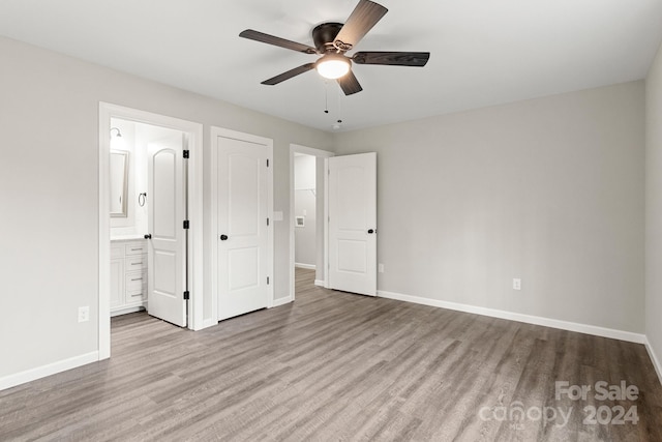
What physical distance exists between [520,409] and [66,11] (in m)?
3.79

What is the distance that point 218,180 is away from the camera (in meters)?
3.75

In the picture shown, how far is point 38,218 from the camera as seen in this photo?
252cm

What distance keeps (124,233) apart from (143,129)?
1.39 meters

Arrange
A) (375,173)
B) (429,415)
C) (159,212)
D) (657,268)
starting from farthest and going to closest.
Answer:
(375,173) > (159,212) > (657,268) > (429,415)

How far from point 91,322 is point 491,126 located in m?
4.52

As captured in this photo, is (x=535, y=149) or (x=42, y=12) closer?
(x=42, y=12)

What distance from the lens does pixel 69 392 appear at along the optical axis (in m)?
2.32

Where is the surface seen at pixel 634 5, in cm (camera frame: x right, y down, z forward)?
(183, -130, 203)

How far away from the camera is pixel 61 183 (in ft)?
8.61

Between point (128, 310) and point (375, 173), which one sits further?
point (375, 173)

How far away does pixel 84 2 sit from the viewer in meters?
2.02

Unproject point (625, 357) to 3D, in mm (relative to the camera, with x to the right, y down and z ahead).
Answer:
(2514, 1166, 2873)

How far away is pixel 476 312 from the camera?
411 cm

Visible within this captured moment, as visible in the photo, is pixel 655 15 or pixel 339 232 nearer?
pixel 655 15

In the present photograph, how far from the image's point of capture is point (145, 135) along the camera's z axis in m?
4.13

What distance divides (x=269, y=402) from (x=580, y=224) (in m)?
3.43

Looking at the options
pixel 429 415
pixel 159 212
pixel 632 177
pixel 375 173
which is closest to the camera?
pixel 429 415

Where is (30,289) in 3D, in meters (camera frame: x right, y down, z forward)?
(-2.22, 0.51, 2.49)

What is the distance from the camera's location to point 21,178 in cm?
244

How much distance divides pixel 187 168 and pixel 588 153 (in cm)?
414

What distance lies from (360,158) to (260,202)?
65.6 inches

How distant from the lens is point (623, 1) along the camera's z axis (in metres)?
1.99
